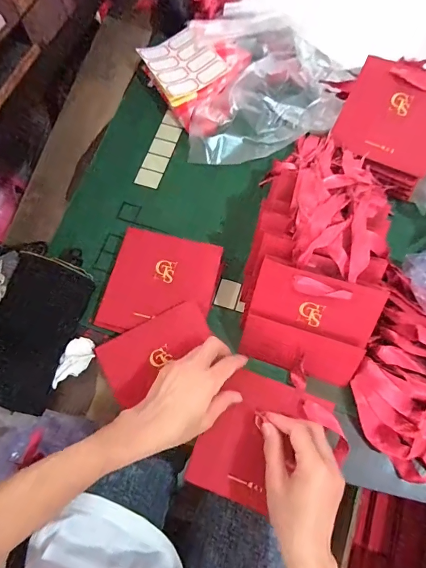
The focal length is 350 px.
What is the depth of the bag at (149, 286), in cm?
48.0
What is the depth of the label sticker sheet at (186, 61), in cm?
59.3
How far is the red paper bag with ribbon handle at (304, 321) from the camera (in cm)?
41.3
